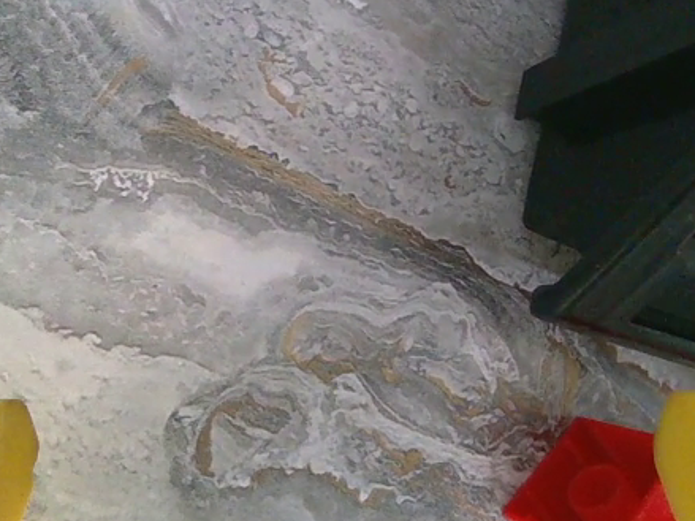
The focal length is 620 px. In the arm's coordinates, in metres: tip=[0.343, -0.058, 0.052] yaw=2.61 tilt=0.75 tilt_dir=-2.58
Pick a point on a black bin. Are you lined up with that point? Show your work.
Black bin: pixel (681, 100)
Where the gripper would land if lowered straight down: (268, 402)
Error right in the image: about 0.065 m
Error up in the image: about 0.058 m
Image right, in the arm's axes = (cos(yaw), sin(yaw)) = (cos(2.61), sin(2.61)) = (-0.862, 0.507)
Image up, in the arm's axes = (-sin(yaw), cos(yaw)) = (-0.507, -0.862)
Move = error right * image right + error up * image up = 0.065 * (-0.862, 0.507) + 0.058 * (-0.507, -0.862) = (-0.085, -0.017) m
New position = tip + move = (0.343, -0.058) + (-0.085, -0.017) = (0.258, -0.075) m
Distance to move = sqrt((-0.085)^2 + (-0.017)^2) = 0.087 m
Lined up (within 0.02 m)? 0.087 >= 0.02, so no
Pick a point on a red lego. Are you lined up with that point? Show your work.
Red lego: pixel (594, 517)
Where the gripper would land if lowered straight down: (268, 402)
Error right in the image: about 0.064 m
Error up in the image: about -0.024 m
Image right, in the arm's axes = (cos(yaw), sin(yaw)) = (cos(2.61), sin(2.61)) = (-0.862, 0.507)
Image up, in the arm's axes = (-sin(yaw), cos(yaw)) = (-0.507, -0.862)
Move = error right * image right + error up * image up = 0.064 * (-0.862, 0.507) + (-0.024) * (-0.507, -0.862) = (-0.043, 0.053) m
New position = tip + move = (0.343, -0.058) + (-0.043, 0.053) = (0.300, -0.005) m
Distance to move = sqrt((-0.043)^2 + 0.053^2) = 0.068 m
Lined up (within 0.02 m)? 0.068 >= 0.02, so no
